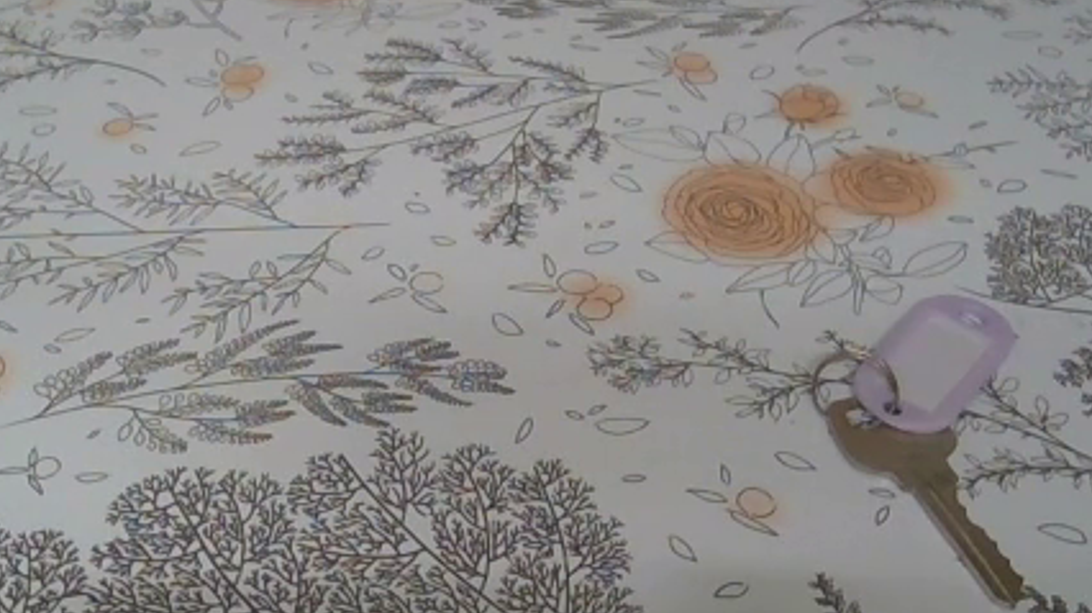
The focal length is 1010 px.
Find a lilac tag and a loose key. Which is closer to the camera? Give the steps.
Lilac tag: at (934, 373), depth: about 22.0 cm
Loose key: at (942, 506), depth: about 19.9 cm
Depths: 19.9 < 22.0
Answer: loose key
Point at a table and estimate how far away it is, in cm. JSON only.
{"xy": [367, 288], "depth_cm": 24.7}
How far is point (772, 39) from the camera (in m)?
0.317
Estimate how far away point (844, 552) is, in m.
0.194
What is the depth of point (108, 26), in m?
0.336
